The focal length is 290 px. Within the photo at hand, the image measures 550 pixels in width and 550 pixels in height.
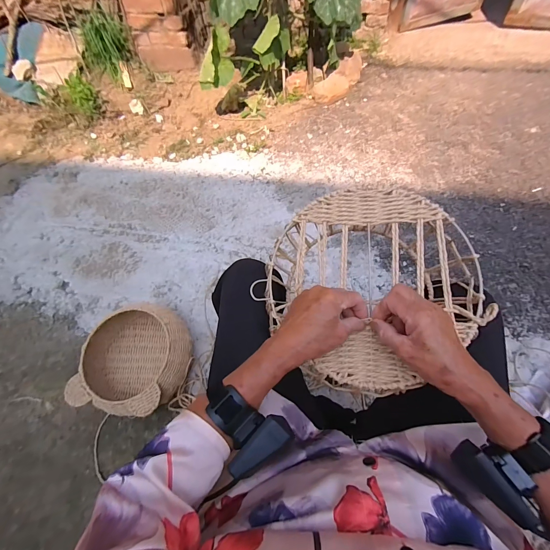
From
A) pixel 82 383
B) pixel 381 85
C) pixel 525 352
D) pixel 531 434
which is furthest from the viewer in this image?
pixel 381 85

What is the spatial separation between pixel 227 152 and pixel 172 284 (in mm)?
760

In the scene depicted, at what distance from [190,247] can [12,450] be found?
2.570 ft

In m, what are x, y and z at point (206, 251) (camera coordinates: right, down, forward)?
(-0.262, -0.088, 1.097)

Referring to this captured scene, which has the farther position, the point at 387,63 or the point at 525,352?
the point at 387,63

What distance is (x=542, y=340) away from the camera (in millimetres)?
895

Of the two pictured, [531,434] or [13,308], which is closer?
[531,434]

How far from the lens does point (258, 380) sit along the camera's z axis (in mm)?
298

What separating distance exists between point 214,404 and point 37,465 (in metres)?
0.833

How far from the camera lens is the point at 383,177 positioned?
4.255ft

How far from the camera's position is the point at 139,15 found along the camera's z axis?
169.3cm

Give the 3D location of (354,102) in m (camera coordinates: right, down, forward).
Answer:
(0.440, -0.960, 1.592)

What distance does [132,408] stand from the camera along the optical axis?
724 millimetres

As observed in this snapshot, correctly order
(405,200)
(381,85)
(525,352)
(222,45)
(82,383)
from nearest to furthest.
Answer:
(405,200) < (82,383) < (525,352) < (222,45) < (381,85)

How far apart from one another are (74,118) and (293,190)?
4.608ft

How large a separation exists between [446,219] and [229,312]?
347 millimetres

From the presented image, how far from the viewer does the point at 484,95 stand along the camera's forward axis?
1603 mm

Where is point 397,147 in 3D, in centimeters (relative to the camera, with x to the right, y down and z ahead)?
(59.6, -62.0, 139.3)

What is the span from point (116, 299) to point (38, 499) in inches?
22.37

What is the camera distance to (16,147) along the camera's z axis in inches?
62.57

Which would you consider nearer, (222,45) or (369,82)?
(222,45)

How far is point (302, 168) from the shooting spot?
1332mm

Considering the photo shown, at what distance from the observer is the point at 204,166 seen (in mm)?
1371
